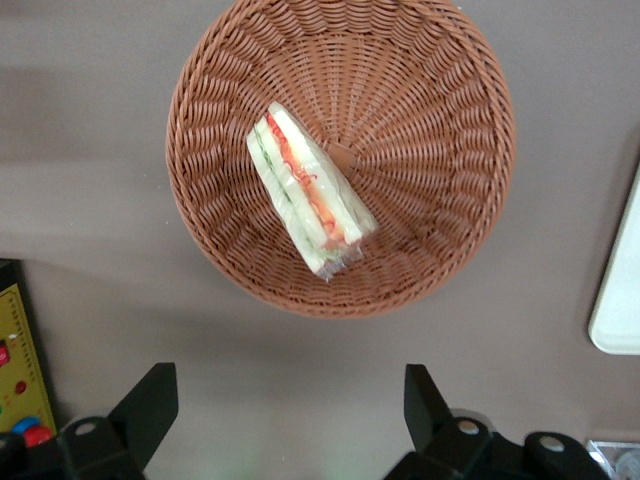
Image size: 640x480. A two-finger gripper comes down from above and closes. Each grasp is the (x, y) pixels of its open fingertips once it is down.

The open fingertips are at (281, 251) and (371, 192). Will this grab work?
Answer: Yes

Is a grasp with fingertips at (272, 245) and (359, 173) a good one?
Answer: Yes

